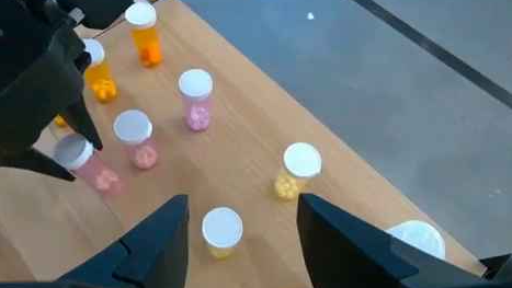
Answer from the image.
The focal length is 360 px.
Picture-wise, is the pink bottle @ (75, 157) up or down from the yellow bottle @ (140, 14)?
Down
Looking at this image, is the yellow bottle @ (140, 14) narrow enough for a gripper whose fingers open to 42mm? Reply YES or NO.
YES
Does the yellow bottle @ (140, 14) have to move left or right to be centred horizontally in the picture?
Right
Does the width of the pink bottle @ (75, 157) fall short of 40mm? Reply YES or NO.
YES
